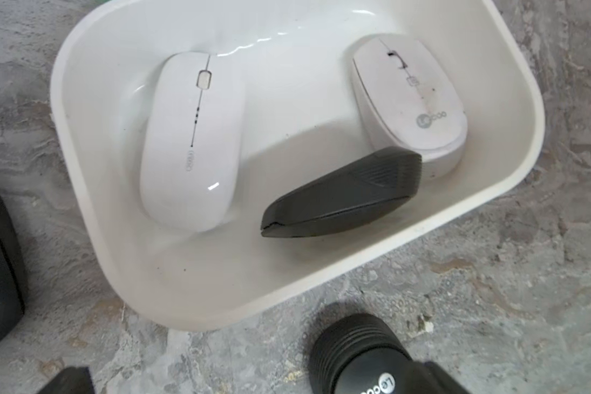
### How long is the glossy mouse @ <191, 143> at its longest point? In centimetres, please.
10.6

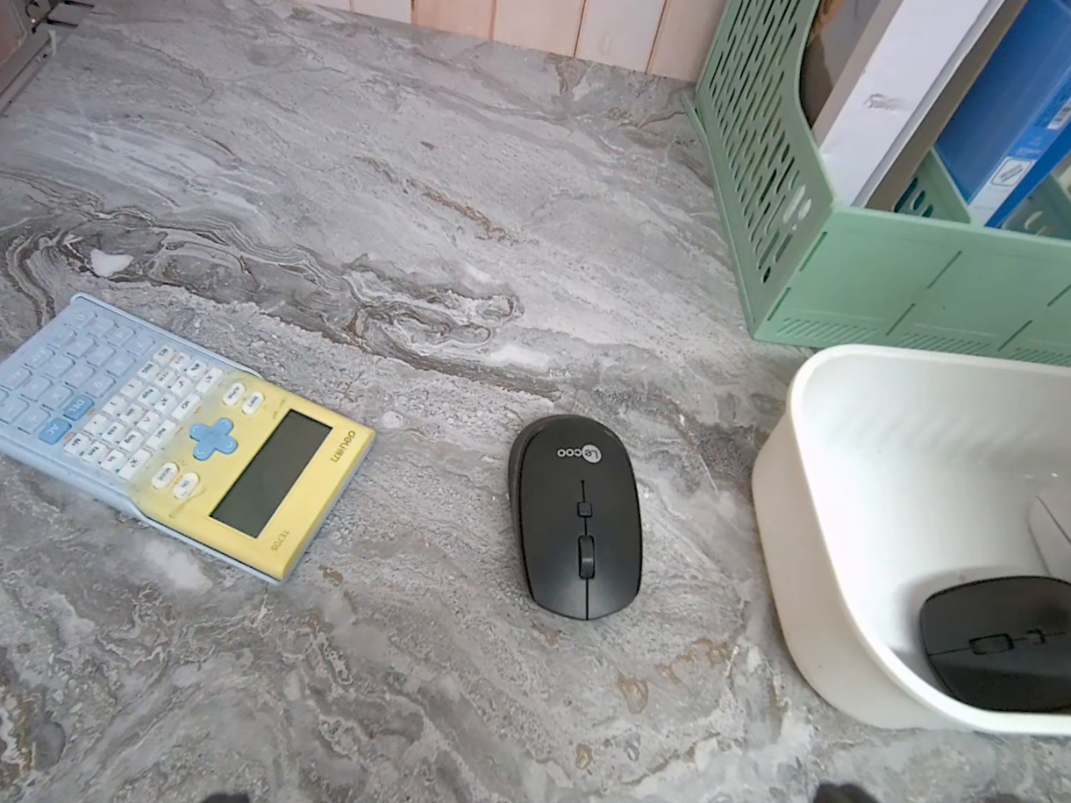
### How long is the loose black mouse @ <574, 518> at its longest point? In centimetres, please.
8.9

